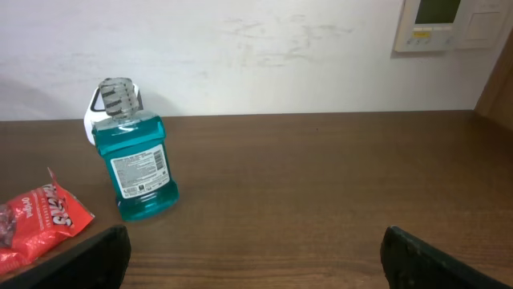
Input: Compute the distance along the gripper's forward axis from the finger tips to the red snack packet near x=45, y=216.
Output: Roughly 16.2 cm ahead of the tips.
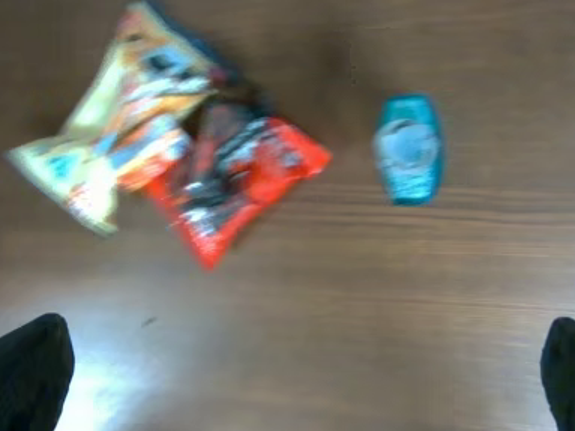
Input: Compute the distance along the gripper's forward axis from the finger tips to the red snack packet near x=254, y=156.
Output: Roughly 33.0 cm ahead of the tips.
